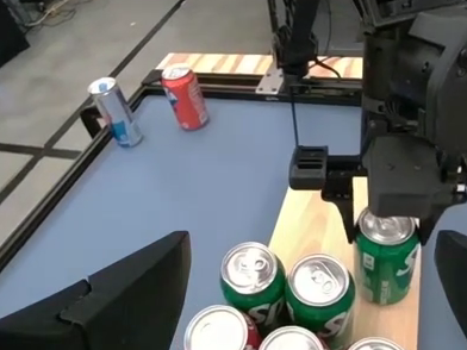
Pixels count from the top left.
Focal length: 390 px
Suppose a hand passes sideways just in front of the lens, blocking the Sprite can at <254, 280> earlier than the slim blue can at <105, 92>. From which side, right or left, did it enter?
Right
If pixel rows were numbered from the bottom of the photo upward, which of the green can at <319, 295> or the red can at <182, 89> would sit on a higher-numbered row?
The red can
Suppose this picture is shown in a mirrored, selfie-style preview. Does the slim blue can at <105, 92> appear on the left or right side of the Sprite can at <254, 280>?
Right
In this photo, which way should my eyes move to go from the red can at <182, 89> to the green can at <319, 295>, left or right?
Right
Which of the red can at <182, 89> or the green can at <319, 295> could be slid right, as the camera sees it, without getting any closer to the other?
The green can
